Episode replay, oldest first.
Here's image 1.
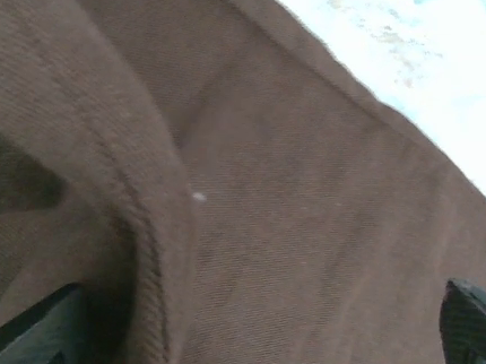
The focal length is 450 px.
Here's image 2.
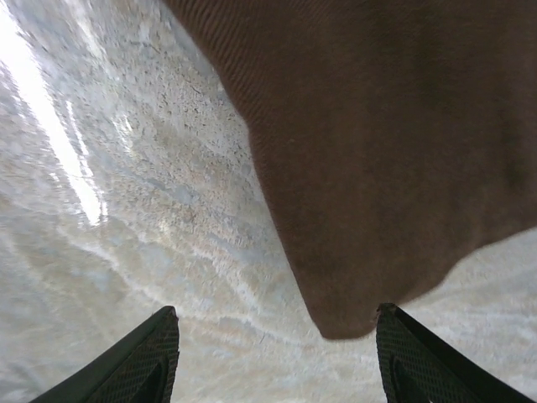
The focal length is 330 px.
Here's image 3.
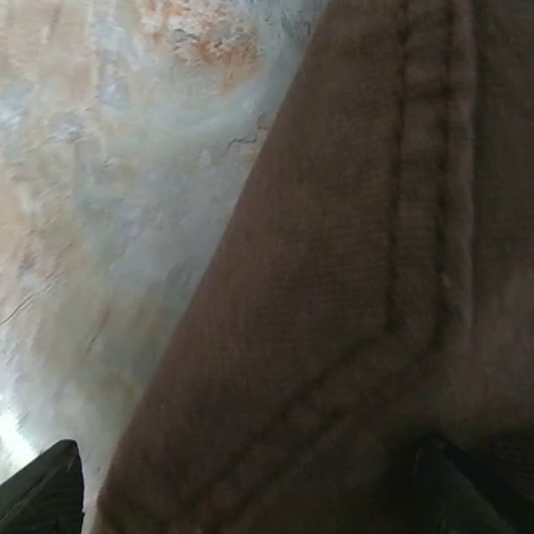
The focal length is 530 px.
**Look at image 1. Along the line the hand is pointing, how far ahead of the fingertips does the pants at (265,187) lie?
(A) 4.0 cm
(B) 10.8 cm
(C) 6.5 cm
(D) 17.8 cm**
(B)

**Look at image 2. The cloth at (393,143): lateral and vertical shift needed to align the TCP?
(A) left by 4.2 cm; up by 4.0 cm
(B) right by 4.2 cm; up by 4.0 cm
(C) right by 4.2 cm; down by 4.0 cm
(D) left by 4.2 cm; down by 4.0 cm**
(B)

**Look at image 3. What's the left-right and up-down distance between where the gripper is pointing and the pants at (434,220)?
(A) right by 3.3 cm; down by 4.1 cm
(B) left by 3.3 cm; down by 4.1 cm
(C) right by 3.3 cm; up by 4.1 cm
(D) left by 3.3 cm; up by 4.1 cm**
(C)

